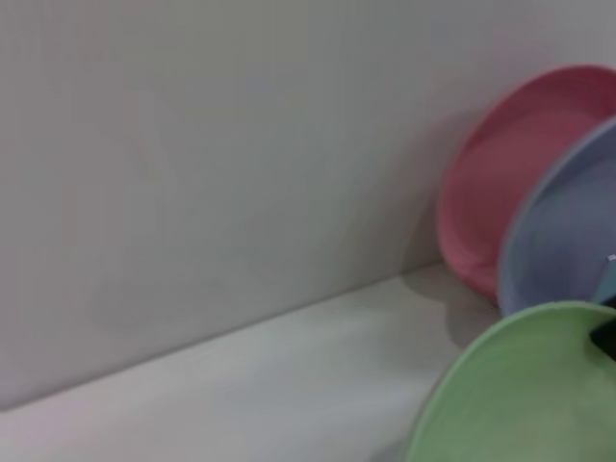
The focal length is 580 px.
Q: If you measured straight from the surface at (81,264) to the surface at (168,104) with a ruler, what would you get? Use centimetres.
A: 12.8 centimetres
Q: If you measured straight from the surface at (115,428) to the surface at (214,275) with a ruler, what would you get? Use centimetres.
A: 13.4 centimetres
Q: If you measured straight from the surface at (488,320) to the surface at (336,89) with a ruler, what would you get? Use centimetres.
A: 24.0 centimetres
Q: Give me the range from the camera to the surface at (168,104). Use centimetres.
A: 36.4 centimetres
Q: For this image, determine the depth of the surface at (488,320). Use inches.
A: 19.8 inches
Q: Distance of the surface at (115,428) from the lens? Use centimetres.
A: 44.3 centimetres
